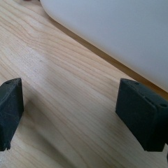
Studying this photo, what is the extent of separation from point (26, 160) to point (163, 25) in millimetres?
104

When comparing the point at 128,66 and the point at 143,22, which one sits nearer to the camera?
the point at 143,22

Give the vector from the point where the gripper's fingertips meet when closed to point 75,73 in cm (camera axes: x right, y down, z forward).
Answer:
(0.4, -1.5, 0.8)

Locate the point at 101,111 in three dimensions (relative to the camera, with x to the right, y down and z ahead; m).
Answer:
(0.011, 0.019, 0.108)

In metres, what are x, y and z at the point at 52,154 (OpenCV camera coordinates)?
(-0.019, 0.043, 0.090)

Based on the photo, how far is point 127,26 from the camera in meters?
0.093

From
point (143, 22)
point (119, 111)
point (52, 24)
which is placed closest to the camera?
point (143, 22)

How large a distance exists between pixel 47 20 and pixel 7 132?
4.52 inches

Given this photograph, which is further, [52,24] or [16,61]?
[52,24]

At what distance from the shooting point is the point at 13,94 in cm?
7.4

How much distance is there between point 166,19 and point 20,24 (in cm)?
11.8

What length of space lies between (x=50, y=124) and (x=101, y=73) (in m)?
0.056

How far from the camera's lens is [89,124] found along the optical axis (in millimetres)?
102

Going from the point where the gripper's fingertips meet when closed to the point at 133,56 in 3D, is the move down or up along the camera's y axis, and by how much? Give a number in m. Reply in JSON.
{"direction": "up", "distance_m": 0.024}

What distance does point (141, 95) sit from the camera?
0.077 m

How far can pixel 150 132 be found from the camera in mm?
71

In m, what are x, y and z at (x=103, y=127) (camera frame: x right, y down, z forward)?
(0.012, 0.029, 0.103)

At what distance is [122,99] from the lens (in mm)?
90

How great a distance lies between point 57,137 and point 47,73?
4.9 cm

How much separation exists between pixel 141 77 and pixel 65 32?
7.5 centimetres

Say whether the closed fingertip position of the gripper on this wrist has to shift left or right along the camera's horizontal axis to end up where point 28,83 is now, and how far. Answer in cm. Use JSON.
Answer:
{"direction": "left", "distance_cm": 3.1}

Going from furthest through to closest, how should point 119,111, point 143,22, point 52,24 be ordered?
point 52,24, point 119,111, point 143,22

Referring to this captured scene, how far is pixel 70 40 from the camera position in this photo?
135 millimetres

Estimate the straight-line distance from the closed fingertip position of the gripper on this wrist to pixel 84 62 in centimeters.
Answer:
3.0

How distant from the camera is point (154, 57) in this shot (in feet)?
0.320

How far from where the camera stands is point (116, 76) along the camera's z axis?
0.124m

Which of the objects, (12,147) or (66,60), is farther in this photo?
(66,60)
